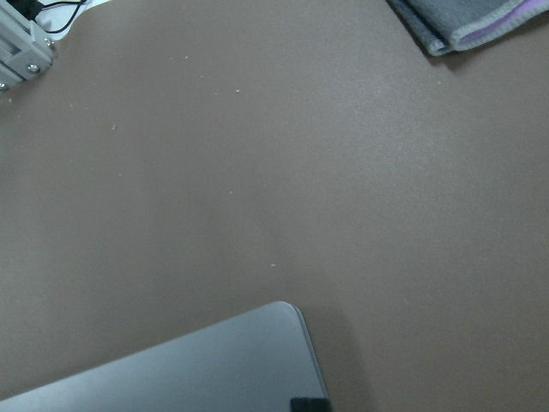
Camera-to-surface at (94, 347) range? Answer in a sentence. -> The distance between the camera and the surface at (94, 347) comes out to 0.240m.
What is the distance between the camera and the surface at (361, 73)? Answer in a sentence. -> The camera sees the surface at (361, 73) at a depth of 0.248m.
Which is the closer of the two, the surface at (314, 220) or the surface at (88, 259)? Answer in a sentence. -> Between the surface at (88, 259) and the surface at (314, 220), the nearer to the camera turns out to be the surface at (314, 220).
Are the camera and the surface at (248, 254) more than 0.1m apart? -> Yes
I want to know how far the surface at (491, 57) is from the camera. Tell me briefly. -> The surface at (491, 57) is at a depth of 0.226m.
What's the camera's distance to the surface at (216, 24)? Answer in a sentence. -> From the viewpoint of this photo, the surface at (216, 24) is 0.299m away.
